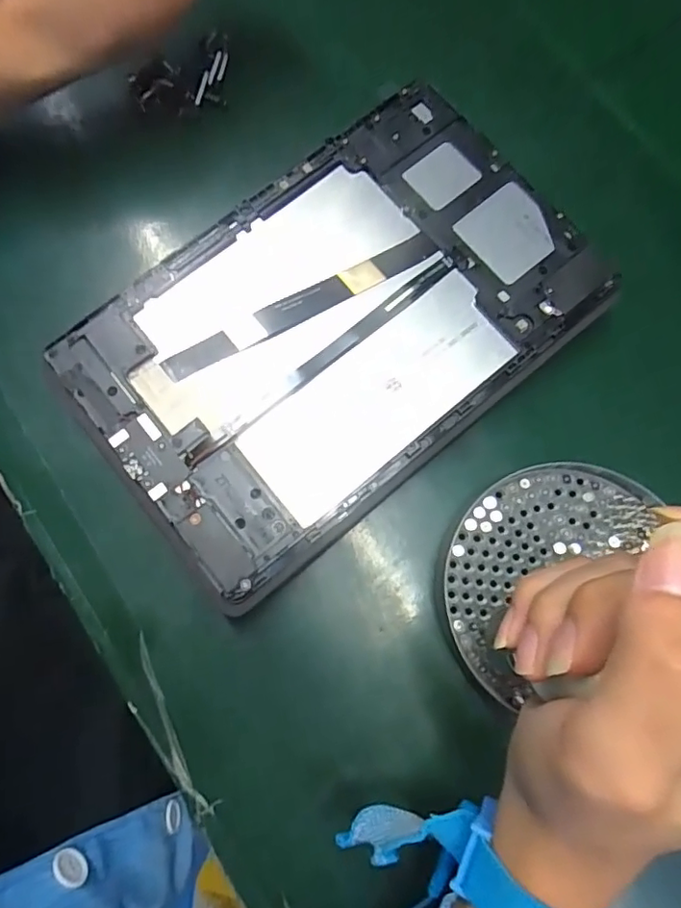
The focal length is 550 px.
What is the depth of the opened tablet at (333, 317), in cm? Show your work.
Endpoints: (137, 488), (525, 178)
Actual size ≈ 23.9 cm
Size in pixels = sqrt((525 - 137)^2 + (488 - 178)^2) = 497 px
Distance = focal length * actual size / size in pixels = 550 * 23.9 / 497 = 26.4 cm
